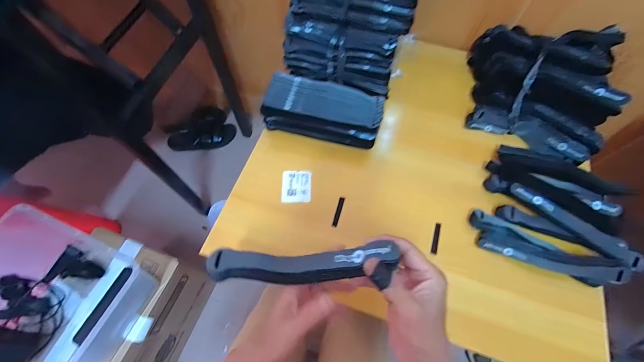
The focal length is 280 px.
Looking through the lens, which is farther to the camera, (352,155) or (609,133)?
(609,133)

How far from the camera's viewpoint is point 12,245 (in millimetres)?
529

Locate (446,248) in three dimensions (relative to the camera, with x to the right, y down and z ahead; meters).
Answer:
(0.271, 0.146, 0.603)

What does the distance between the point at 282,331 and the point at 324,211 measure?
0.991 feet

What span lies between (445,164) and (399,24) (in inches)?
13.48

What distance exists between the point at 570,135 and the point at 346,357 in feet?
1.78

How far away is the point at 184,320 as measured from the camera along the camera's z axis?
759 millimetres

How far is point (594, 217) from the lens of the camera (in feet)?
1.47

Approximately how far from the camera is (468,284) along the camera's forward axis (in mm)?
558

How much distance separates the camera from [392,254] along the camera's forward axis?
25.3 cm

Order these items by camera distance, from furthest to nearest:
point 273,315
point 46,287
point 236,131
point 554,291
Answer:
point 236,131, point 46,287, point 554,291, point 273,315

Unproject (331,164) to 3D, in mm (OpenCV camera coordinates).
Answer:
(19, -34, 552)

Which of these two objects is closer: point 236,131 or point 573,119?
point 573,119

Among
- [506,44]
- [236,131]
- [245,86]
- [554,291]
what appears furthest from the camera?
[236,131]

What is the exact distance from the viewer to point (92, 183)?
1.04 m

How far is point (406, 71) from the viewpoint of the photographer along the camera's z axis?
68.7 centimetres

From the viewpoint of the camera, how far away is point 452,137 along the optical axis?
0.66m

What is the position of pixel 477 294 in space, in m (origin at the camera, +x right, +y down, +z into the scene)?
(0.304, 0.221, 0.542)

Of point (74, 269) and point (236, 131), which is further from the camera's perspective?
point (236, 131)

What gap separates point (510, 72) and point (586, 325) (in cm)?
43.2

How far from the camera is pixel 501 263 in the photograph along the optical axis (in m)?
0.53

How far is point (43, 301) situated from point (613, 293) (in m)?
1.40

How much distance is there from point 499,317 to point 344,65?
54.3cm
